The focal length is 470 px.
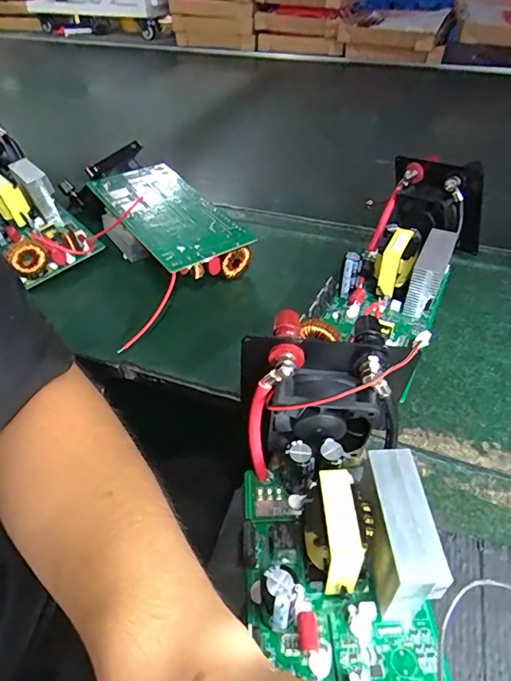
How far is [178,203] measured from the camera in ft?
1.617

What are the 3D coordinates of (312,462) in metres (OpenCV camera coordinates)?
(0.033, 0.070, 0.268)

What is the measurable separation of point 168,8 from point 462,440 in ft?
4.622

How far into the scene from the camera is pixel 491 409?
0.343m

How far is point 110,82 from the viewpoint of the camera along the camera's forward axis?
58.79 inches

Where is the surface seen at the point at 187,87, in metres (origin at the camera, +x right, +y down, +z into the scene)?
(-0.199, -0.746, 1.384)

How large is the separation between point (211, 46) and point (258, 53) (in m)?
0.152

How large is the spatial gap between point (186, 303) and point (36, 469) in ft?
0.766

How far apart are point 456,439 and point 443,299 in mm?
160

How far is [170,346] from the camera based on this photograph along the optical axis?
401mm

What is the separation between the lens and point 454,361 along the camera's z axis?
380mm

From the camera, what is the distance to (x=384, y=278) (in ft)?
1.377

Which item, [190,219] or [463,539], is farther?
[190,219]

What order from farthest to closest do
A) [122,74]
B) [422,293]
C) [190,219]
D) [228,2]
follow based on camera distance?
1. [122,74]
2. [228,2]
3. [190,219]
4. [422,293]

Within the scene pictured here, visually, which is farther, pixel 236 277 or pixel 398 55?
pixel 398 55

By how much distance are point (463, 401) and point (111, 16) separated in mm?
1601

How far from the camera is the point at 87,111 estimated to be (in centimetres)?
155.1

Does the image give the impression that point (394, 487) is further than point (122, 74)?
No

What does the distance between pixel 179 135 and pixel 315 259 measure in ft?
3.853

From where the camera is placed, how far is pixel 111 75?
1.481 m

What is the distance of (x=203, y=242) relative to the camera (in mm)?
445

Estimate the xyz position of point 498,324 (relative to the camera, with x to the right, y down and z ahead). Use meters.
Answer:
(0.210, -0.014, 0.407)

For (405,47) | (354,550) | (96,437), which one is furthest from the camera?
(405,47)
